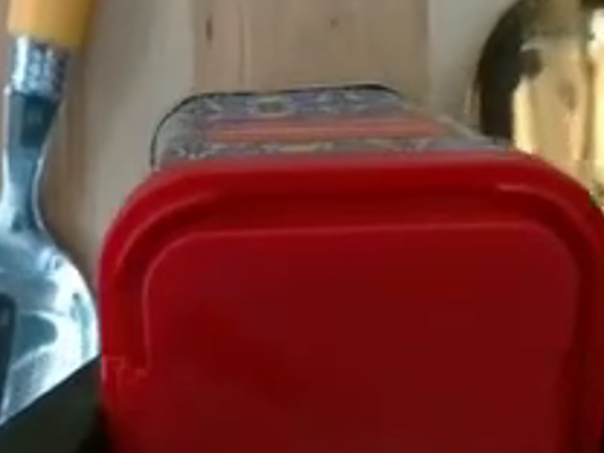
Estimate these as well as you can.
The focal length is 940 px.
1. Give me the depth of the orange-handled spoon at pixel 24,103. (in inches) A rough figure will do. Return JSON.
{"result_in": 6}
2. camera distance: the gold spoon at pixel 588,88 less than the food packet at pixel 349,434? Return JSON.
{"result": false}
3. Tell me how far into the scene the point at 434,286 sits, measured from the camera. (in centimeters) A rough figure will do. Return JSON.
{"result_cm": 8}
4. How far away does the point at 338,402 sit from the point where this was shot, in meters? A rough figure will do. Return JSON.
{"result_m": 0.08}
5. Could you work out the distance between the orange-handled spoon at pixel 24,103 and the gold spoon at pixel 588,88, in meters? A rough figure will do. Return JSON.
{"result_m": 0.10}
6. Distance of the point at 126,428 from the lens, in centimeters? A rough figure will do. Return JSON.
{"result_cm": 8}
